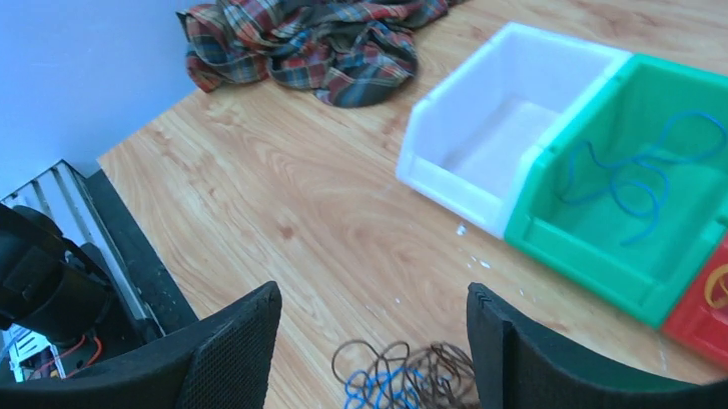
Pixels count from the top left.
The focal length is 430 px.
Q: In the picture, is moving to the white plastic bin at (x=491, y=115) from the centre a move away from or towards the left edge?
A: away from
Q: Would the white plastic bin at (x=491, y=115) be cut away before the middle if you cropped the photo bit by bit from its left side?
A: no
